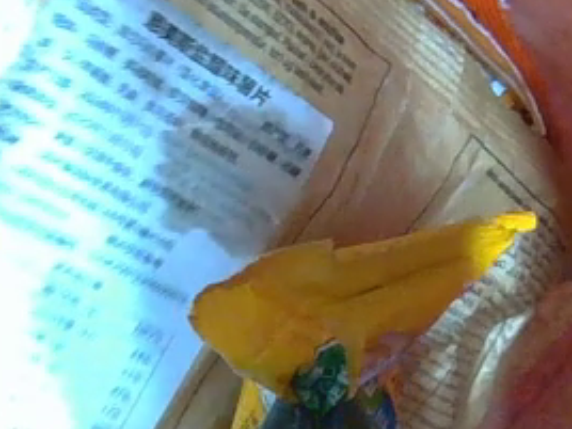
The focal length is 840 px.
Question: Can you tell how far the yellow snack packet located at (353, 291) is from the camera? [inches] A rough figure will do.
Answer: 6in

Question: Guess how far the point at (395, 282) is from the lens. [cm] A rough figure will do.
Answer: 14cm

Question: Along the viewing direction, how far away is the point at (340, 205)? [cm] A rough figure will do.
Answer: 18cm

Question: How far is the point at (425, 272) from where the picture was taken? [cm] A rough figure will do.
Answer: 15cm

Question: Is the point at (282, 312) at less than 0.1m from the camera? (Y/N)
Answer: N

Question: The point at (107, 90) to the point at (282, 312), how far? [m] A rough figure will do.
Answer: 0.05m

